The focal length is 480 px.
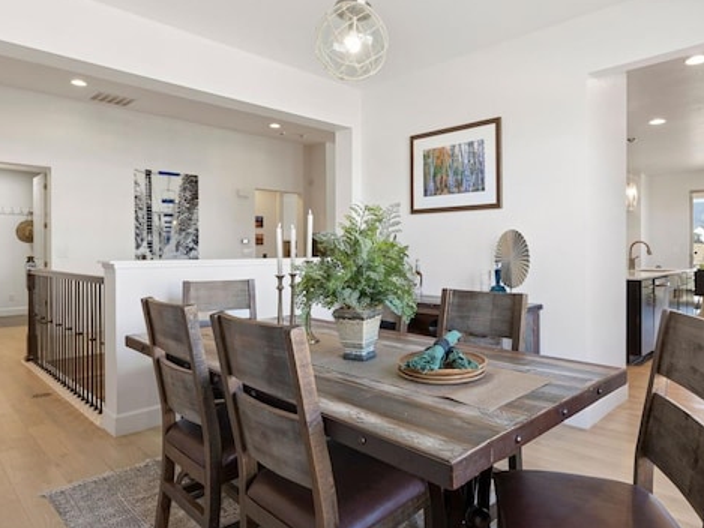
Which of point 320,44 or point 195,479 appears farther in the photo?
point 320,44

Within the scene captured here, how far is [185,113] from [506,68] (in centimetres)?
465

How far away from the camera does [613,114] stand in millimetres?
3260

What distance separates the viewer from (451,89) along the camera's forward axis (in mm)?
3735

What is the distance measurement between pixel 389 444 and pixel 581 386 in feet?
2.14

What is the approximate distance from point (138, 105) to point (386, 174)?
385cm

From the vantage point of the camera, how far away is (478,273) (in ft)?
11.9

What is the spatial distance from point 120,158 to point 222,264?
400 centimetres

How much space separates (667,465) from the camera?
3.96ft

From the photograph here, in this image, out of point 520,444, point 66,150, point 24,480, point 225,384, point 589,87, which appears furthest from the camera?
point 66,150

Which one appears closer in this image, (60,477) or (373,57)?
(373,57)

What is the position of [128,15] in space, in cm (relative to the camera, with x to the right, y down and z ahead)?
(-138, -155, 310)

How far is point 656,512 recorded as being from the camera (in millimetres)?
1169

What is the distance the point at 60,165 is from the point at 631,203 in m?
8.79

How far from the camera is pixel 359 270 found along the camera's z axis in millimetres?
1658

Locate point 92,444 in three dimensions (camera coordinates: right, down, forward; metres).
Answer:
(-1.49, 1.05, 2.91)

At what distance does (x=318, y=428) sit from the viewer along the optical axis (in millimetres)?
1121

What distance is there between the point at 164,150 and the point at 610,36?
5785 millimetres

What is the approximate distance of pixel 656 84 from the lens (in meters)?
4.34

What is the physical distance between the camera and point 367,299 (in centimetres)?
167

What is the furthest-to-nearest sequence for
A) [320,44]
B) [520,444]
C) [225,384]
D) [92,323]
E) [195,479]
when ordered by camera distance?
[92,323] > [320,44] > [195,479] > [225,384] > [520,444]

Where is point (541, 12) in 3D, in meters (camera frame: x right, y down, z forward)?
(1.19, -1.58, 2.96)

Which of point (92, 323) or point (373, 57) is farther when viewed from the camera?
point (92, 323)
